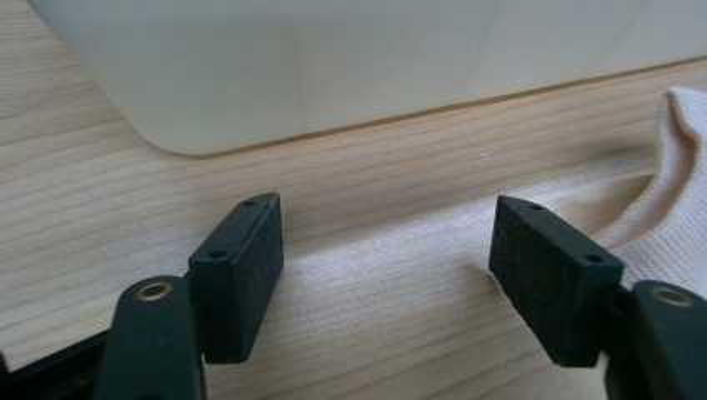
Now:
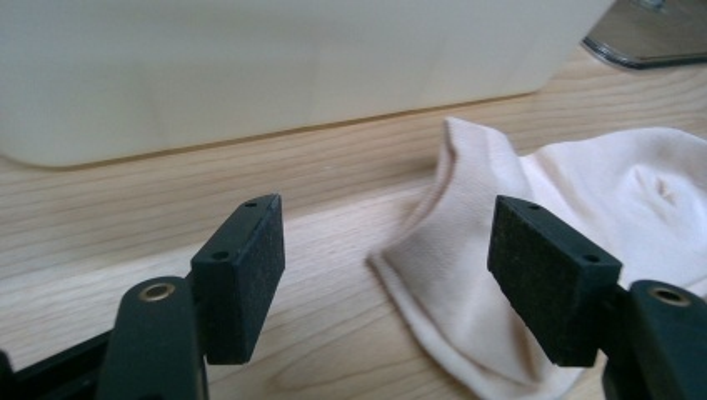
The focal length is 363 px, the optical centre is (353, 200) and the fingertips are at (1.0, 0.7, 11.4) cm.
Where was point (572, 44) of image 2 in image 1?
out of view
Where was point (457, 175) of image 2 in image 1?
[702, 170]
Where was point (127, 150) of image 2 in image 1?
[266, 136]
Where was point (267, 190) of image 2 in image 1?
[416, 182]
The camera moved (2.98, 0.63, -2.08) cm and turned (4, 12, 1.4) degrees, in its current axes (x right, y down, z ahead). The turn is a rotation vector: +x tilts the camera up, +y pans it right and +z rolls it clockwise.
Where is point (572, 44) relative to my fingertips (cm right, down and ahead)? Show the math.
In image 1: out of view, so can't triangulate
Depth ≈ 19.5 cm
Right of the camera ≈ 11.9 cm
Down from the camera ≈ -8.5 cm
Offset = (right, down, depth) - fingertips = (11.9, -8.5, 19.5) - (1.0, 0.7, 11.4) = (10.9, -9.2, 8.1) cm
Between the fingers? no
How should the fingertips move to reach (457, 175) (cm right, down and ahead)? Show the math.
In image 1: (702, 170)
Lens distortion: small
With the camera's turn undone = (702, 170) rotated by (-4, -12, -1.4) degrees = (577, 192)
Shift in x = 577 - 457 = 120 px
Pixels from centre = 577 - 353 = 224 px
Depth = (focal length × move right - pixels from centre × move ahead) / shift = (363 × 2.98 - 224 × (-2.08)) / 120 = (1081.74 - (-465.92)) / 120 = 1547.66 / 120 = 12.9 cm
Right of the camera = (x - centre x) × depth / focal length = (457 - 353) × 12.9 / 363 = 3.7 cm
Down from the camera = (y - centre y) × depth / focal length = (175 - 200) × 12.9 / 363 = -0.9 cm
Offset = (right, down, depth) - fingertips = (3.7, -0.9, 12.9) - (1.0, 0.7, 11.4) = (2.7, -1.6, 1.5) cm
Between the fingers? no
